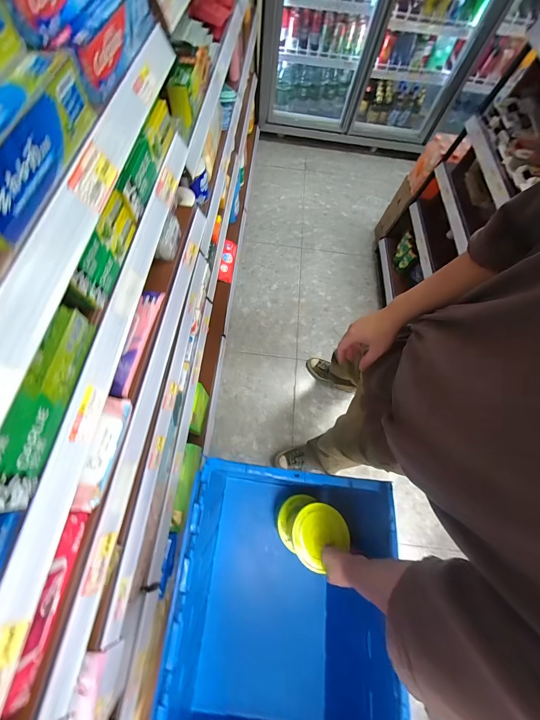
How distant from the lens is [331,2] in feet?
5.383

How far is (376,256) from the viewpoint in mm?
2022

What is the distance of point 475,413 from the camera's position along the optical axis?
1.017 feet

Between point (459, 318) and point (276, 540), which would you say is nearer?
point (459, 318)

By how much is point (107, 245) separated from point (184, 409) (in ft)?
2.371

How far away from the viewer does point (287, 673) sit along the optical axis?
2.800 feet

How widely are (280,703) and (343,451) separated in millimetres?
635

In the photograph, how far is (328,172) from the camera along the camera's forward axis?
7.715 ft

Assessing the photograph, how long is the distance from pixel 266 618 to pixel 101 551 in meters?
0.681

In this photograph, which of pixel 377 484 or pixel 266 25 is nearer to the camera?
pixel 377 484

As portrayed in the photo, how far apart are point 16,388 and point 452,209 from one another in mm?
1727

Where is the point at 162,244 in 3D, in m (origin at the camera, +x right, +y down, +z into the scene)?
(-0.229, -0.247, 0.569)

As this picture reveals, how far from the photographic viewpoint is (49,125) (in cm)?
22.4

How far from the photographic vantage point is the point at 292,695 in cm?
83.1

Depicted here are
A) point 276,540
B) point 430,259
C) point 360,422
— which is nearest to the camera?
point 360,422

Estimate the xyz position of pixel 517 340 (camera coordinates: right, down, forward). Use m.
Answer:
(0.231, -0.022, 0.281)

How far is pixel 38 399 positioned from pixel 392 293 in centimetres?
204.4

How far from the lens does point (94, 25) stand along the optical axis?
27.4cm

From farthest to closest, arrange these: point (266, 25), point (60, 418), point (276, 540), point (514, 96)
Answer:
point (266, 25) > point (514, 96) > point (276, 540) > point (60, 418)

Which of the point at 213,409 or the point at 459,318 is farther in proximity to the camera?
the point at 213,409

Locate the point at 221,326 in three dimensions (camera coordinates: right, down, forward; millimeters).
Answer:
(-264, -195, 1505)

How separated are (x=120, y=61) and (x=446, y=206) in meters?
1.521

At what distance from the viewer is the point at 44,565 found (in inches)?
12.61
